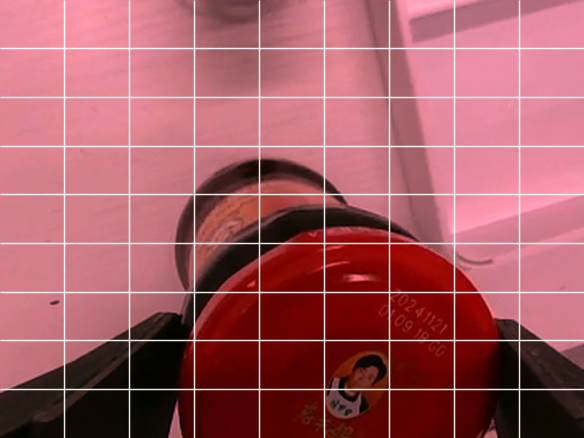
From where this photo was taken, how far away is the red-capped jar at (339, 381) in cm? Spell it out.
Twelve centimetres
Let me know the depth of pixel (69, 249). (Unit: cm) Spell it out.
Twenty-eight centimetres
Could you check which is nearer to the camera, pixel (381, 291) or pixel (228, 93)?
Pixel (381, 291)
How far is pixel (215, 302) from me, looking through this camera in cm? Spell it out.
Twelve centimetres
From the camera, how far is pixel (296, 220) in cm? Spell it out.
Fourteen centimetres
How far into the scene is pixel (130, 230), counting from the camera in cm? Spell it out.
Twenty-eight centimetres
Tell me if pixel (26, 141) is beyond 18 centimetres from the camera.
Yes
